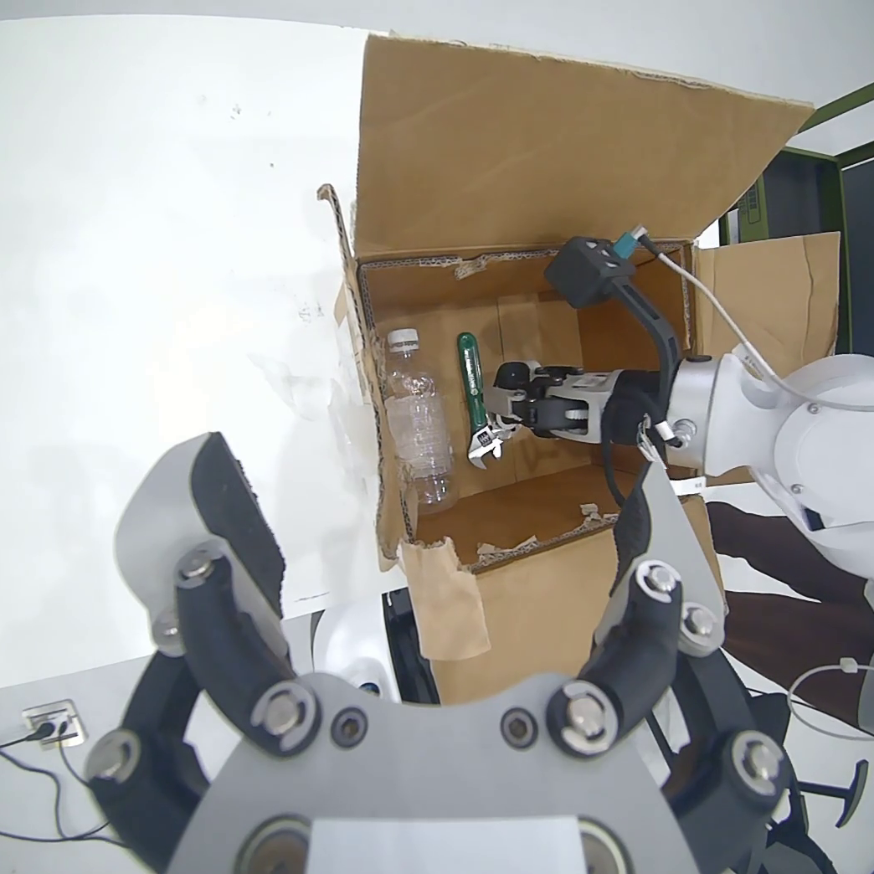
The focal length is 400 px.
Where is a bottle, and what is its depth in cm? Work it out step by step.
Location: (414, 415)
Edges: (397, 330), (436, 511)
Size in the image = sqrt((436 - 397)^2 + (511 - 330)^2) = 185 px
Actual size: about 18.7 cm
Distance = focal length * actual size / size in the image = 400 * 18.7 / 185 = 40.4 cm
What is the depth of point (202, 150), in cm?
34.9
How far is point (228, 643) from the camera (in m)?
0.068
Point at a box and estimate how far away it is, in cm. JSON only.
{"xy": [489, 157], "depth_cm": 20.8}
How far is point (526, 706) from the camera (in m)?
0.060
